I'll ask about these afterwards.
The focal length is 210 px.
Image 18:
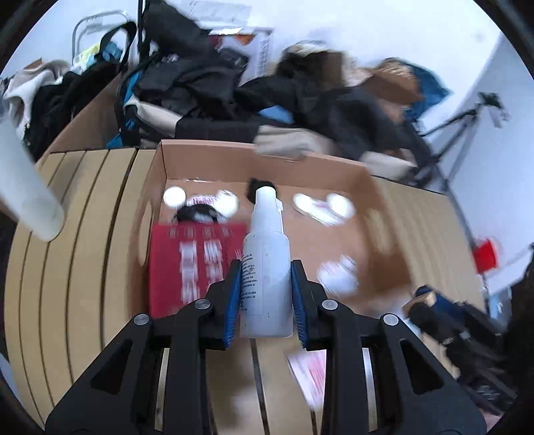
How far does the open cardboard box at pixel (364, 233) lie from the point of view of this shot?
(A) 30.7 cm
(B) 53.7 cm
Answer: (A) 30.7 cm
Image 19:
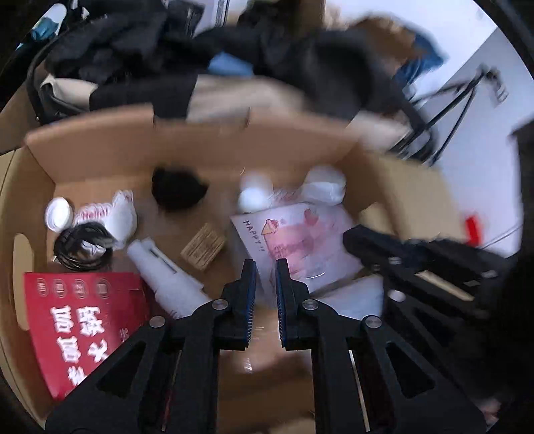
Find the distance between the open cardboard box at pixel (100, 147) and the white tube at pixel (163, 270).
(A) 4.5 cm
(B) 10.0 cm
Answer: (B) 10.0 cm
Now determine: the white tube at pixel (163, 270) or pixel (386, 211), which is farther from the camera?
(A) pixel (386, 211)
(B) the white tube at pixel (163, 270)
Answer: (A) pixel (386, 211)
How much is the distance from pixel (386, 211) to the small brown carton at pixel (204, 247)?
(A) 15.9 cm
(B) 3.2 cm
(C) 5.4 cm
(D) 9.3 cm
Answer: (A) 15.9 cm
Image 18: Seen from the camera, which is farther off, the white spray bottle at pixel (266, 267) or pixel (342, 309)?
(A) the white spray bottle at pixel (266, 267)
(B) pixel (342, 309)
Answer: (A) the white spray bottle at pixel (266, 267)
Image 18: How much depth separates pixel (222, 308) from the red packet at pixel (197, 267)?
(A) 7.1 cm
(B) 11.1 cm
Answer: (B) 11.1 cm
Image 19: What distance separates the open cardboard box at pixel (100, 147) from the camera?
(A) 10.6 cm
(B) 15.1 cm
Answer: (A) 10.6 cm
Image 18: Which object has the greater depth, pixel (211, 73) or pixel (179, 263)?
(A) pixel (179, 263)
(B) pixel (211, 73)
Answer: (B) pixel (211, 73)
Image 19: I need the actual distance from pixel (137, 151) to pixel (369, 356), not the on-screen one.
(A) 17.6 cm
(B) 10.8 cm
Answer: (A) 17.6 cm
